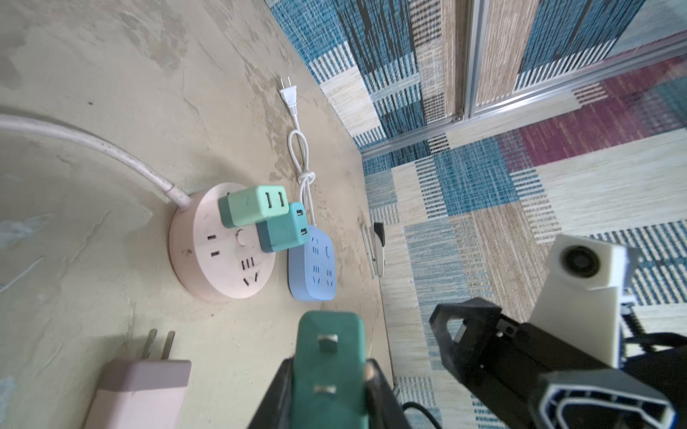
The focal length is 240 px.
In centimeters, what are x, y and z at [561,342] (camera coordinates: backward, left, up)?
(-16.6, -16.0, -8.7)

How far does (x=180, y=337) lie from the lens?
185 mm

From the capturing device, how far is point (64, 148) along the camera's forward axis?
14.7cm

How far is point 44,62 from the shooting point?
0.482 ft

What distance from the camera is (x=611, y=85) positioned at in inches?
26.60

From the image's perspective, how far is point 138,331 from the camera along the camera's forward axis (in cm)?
16.1

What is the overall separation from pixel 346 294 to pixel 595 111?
2.783ft

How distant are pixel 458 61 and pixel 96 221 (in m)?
0.79

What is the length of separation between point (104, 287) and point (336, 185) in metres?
0.47

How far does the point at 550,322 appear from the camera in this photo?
0.18 meters

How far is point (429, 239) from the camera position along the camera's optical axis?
777 mm

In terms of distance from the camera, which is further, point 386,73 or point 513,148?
point 513,148

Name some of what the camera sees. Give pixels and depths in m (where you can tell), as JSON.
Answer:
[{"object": "white cord", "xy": [288, 93]}, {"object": "round pink socket", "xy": [208, 260], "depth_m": 0.188}, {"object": "mint charger", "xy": [257, 206], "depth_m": 0.191}, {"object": "teal charger", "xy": [283, 230], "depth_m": 0.234}, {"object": "blue power strip", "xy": [313, 268], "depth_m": 0.331}]

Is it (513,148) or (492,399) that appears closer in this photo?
(492,399)

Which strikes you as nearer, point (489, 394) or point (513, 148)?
point (489, 394)

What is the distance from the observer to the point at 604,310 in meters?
0.16

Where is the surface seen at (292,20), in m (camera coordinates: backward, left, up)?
(-0.508, 0.079, 0.369)

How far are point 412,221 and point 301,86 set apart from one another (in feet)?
1.77
